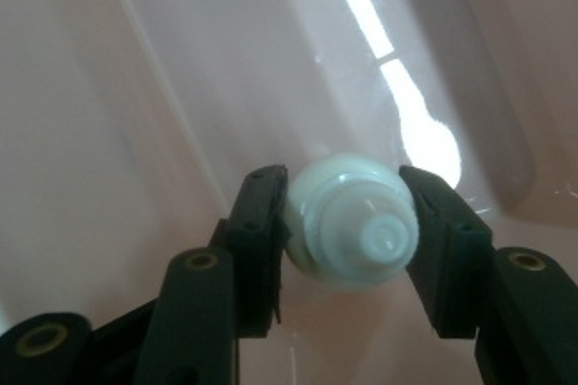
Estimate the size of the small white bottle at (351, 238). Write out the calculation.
Actual span ≈ 2.9 cm
Opposite edges: (351, 154), (351, 289)
Span in the image = 289 - 154 = 135 px
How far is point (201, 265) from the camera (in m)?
0.069
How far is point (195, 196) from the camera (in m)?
0.183
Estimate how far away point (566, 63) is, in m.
0.144
